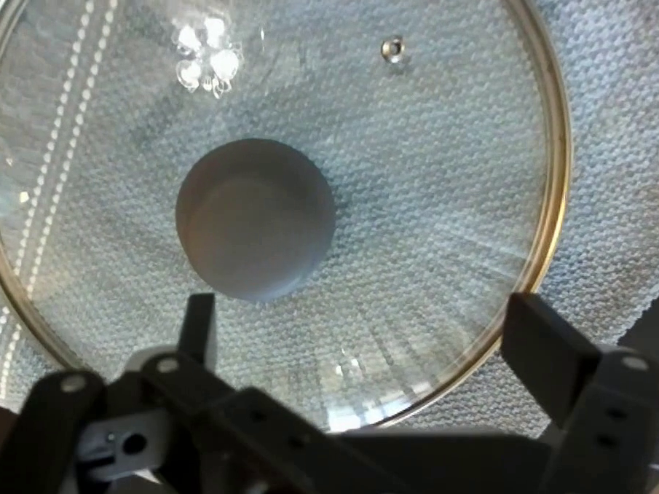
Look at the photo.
> the knob, width
about 6.5cm
